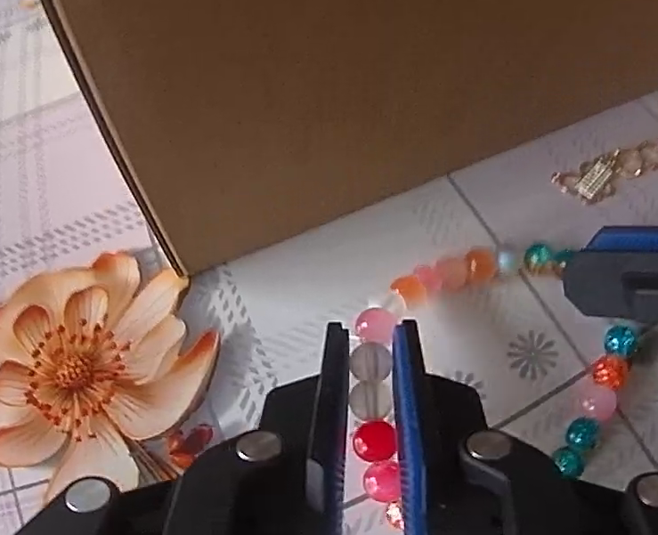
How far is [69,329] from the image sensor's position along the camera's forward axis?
0.15 metres

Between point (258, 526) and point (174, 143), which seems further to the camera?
point (174, 143)

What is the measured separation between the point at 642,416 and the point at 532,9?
0.381 ft

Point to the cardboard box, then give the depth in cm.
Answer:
(416,39), 12.0 cm

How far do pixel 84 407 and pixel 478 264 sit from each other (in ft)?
0.40

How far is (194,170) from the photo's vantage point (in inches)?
5.03

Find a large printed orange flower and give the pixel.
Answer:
[77,368]

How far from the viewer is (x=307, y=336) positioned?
6.04 inches

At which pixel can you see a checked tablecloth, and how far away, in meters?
(6, 182), 0.188 meters

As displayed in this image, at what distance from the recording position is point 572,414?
13.5 cm

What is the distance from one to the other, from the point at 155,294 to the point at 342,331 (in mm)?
72

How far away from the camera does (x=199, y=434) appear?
13.9 centimetres

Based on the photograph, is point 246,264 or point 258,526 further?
point 246,264

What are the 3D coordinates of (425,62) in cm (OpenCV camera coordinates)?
(2.4, -5.1, 12.8)

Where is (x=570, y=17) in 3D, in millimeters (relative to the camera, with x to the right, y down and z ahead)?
(69, -71, 134)

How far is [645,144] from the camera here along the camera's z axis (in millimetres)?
181

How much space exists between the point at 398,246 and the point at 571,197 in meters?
0.06

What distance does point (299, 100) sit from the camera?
12.3 cm

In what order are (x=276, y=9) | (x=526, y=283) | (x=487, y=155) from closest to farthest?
(x=276, y=9) → (x=526, y=283) → (x=487, y=155)

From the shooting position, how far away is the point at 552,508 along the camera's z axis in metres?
0.06
